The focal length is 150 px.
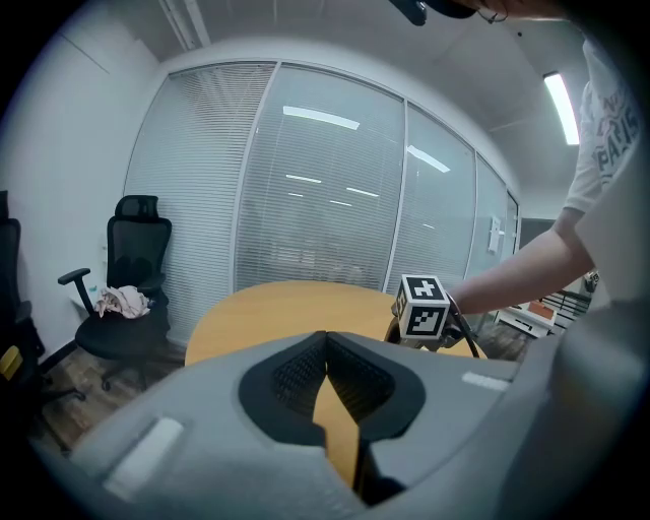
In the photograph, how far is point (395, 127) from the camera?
0.949 m

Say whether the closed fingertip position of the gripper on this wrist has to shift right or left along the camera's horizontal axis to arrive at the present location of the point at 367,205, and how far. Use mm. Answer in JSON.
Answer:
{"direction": "right", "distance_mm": 288}

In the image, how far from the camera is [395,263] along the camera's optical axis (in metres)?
1.132

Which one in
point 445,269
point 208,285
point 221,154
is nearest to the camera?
point 221,154

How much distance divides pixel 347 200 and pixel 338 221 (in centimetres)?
15.9

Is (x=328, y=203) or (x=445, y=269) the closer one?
(x=328, y=203)

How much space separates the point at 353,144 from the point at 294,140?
0.414 meters

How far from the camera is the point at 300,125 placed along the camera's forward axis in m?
0.834

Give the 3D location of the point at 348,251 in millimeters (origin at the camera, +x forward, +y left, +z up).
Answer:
(1049, -167, 44)

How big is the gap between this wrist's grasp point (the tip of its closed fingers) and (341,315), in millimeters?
500

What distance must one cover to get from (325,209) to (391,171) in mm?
601

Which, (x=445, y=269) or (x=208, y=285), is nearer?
(x=208, y=285)

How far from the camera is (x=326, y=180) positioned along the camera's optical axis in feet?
3.073

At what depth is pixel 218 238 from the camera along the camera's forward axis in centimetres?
87.0

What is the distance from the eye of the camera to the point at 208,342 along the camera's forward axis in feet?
0.970

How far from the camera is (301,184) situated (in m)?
0.913

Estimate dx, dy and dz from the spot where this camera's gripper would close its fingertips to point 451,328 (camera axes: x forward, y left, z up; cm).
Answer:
(9.4, -20.9, -6.8)

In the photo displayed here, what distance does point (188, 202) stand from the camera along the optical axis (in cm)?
78.2

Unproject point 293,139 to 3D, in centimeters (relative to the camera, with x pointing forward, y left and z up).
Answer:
(84.8, 20.8, 77.5)

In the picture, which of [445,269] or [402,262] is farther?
[445,269]

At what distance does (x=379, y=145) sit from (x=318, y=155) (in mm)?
480

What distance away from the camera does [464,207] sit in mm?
1219

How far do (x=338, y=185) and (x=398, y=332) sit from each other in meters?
0.927

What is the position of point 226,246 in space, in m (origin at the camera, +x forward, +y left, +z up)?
(0.889, 0.630, 0.074)

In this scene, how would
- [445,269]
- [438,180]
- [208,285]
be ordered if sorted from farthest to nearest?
[445,269] → [438,180] → [208,285]

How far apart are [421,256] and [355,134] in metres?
1.096

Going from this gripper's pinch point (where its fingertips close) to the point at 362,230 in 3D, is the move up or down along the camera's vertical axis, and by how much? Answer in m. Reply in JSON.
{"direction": "up", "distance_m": 0.247}
